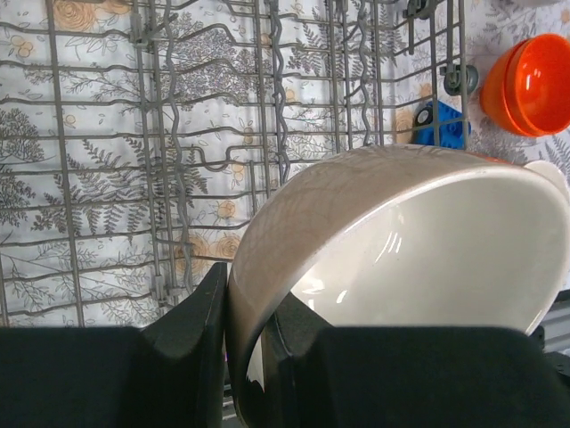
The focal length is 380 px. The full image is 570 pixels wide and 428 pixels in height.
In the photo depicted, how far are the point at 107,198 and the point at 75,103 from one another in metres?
0.08

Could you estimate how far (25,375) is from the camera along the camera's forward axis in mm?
29

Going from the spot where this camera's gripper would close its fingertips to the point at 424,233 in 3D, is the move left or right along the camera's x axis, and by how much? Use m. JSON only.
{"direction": "right", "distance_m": 0.073}

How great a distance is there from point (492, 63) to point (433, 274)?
0.46m

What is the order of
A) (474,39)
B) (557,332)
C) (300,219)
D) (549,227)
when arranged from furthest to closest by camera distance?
1. (557,332)
2. (474,39)
3. (549,227)
4. (300,219)

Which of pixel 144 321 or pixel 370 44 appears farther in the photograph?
pixel 370 44

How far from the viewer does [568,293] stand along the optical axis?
0.62 m

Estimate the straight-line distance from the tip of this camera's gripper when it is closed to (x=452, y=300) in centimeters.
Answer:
8.8

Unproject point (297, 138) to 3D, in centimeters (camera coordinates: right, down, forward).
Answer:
(1.2, -7.9, 40.6)

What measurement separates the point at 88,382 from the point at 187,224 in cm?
33.9

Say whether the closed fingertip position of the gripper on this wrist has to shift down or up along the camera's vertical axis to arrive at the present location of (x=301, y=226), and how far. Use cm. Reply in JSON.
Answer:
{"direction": "up", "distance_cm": 1.7}

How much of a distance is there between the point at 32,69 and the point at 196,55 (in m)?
0.14

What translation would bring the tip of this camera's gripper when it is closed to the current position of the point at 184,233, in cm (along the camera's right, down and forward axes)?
(-8.1, -0.2, 21.1)

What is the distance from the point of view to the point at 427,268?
0.555ft

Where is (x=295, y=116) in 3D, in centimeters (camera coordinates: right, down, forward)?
(1.0, -10.2, 40.4)

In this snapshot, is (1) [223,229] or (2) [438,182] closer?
(2) [438,182]

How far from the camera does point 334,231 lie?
0.281 ft

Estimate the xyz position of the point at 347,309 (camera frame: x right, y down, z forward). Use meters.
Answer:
(0.028, 0.043, 0.175)

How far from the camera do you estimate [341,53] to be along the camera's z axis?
423 millimetres

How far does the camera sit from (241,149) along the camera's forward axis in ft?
1.24

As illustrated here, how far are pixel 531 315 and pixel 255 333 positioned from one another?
109 mm

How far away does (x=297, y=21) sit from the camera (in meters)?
0.40

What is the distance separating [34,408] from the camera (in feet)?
0.09

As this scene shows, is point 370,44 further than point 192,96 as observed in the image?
Yes

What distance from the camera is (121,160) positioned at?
1.094ft

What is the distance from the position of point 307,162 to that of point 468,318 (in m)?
0.27

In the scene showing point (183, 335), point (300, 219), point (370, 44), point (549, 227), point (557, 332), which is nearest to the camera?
point (183, 335)
